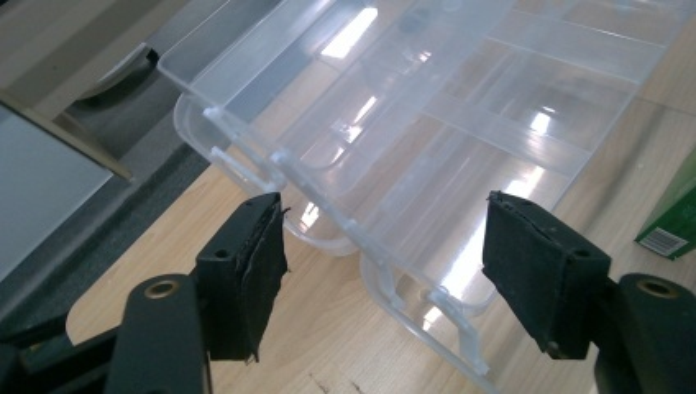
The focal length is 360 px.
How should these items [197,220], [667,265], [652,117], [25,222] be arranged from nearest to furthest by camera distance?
1. [667,265]
2. [652,117]
3. [197,220]
4. [25,222]

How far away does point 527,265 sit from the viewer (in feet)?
0.273

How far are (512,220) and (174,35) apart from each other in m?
2.026

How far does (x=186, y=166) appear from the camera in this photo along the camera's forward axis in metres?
1.303

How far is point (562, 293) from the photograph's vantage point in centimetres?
7.1

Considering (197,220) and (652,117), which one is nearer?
(652,117)

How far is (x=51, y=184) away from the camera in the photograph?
3.758 ft

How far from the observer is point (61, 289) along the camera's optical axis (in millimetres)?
1179

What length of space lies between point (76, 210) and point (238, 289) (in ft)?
4.913

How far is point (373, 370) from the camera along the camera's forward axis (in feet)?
0.952

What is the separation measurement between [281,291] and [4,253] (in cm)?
130.9

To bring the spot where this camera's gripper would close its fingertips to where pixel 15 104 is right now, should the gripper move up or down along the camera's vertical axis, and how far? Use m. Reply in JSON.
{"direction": "up", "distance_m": 0.268}

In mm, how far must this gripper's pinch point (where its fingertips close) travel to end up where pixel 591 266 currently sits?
59

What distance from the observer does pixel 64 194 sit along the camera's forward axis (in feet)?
3.896

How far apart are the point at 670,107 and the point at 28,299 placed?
168.3 centimetres

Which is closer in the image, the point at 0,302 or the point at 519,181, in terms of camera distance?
the point at 519,181

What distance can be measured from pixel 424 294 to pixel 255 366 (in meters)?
0.162

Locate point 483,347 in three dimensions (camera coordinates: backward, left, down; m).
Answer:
(-0.278, -0.106, 0.118)

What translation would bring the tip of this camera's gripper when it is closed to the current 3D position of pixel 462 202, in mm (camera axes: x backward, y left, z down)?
(-215, -95, -1)

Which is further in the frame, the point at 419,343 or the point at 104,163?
the point at 104,163

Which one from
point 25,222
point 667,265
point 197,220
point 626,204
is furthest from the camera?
point 25,222

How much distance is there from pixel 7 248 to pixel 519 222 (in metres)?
1.550

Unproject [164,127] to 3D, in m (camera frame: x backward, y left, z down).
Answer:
(-1.434, 0.743, -0.279)

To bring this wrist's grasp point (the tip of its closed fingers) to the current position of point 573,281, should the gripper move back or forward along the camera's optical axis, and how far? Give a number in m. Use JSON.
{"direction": "back", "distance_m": 0.044}

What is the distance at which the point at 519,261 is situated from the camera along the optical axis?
8.7 centimetres

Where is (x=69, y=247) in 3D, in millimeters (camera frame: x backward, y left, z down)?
(-1257, 992, 181)

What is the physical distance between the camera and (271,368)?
31.0cm
